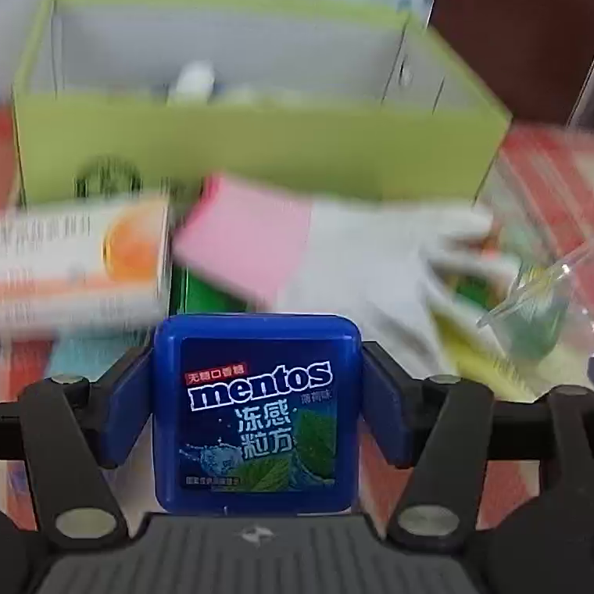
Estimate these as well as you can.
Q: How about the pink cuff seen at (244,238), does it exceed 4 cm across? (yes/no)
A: Yes
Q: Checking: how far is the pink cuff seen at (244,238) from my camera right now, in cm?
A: 26.3 cm, roughly.
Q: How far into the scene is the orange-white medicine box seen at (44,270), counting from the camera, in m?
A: The camera is 0.246 m from the orange-white medicine box seen at (44,270).
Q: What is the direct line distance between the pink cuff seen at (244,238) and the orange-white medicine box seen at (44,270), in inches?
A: Around 3.6 in, point to point.
